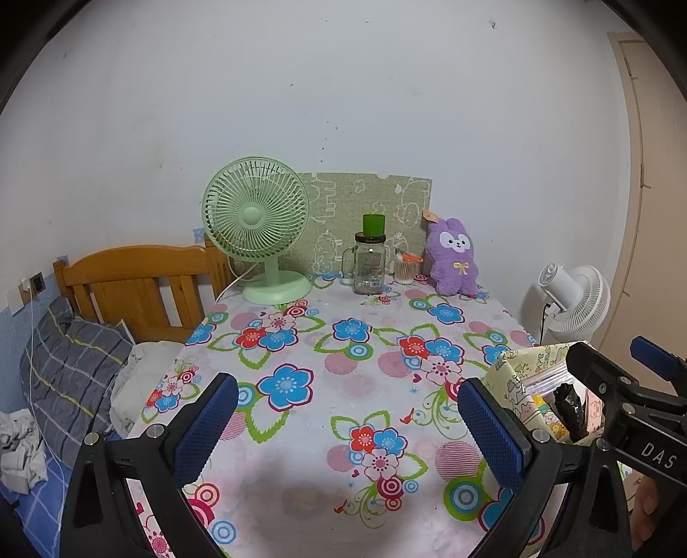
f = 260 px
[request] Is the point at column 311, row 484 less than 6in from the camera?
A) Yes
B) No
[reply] B
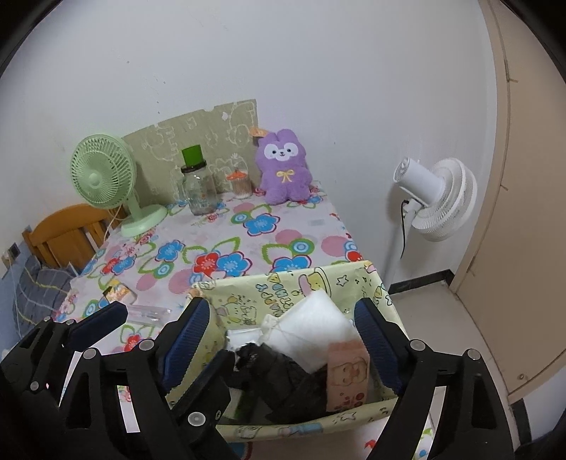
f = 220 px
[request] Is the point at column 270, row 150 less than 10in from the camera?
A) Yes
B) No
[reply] B
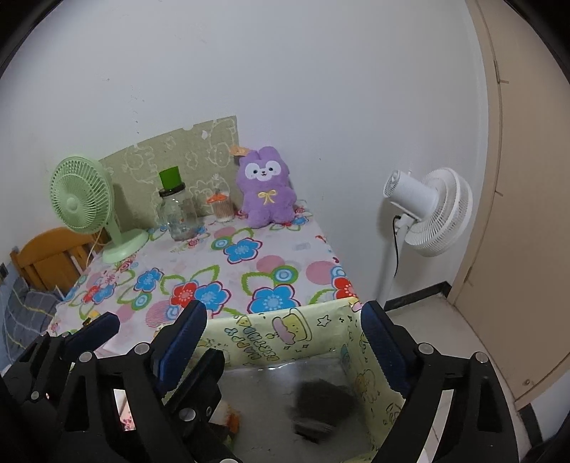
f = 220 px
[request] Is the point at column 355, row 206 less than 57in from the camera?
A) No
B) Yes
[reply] B
